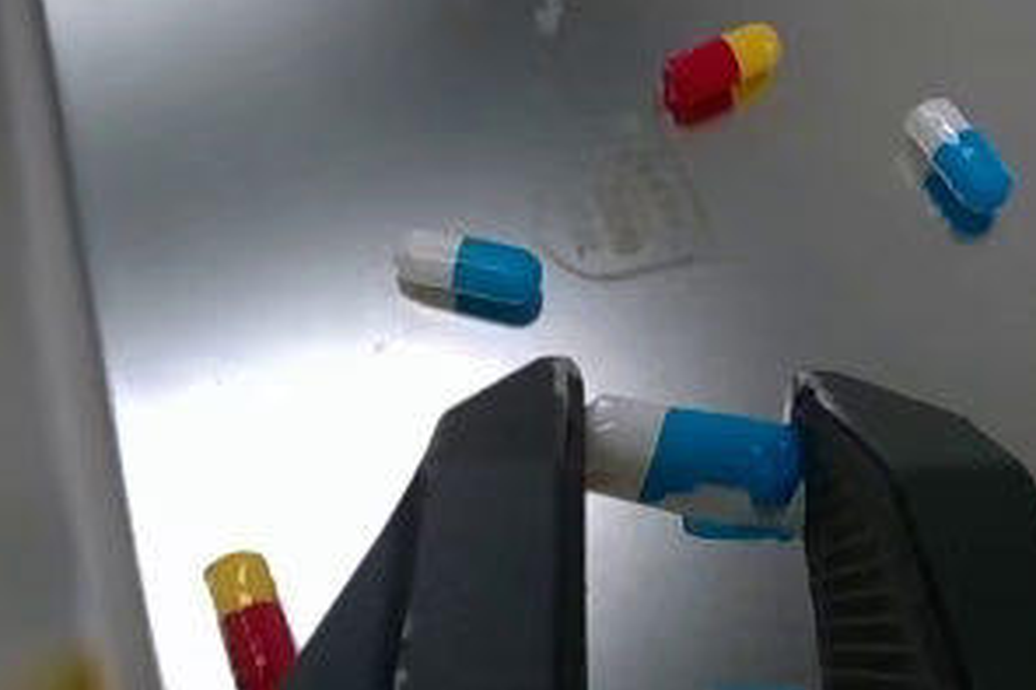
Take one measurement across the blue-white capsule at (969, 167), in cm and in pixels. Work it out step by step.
Real size ≈ 1.9 cm
Edge pixels: (925, 104), (997, 208)
Apparent size = √((997 - 925)² + (208 - 104)²) = 126 px
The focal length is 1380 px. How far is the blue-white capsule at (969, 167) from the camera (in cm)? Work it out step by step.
Depth = focal length × real size / apparent size = 1380 × 1.9 / 126 = 20.8 cm
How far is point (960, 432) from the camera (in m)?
0.084
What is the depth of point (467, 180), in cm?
19.9
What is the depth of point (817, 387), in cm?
9.7
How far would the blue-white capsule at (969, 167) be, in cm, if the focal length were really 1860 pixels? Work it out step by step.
Depth = focal length × real size / apparent size = 1860 × 1.9 / 126 = 28.0 cm
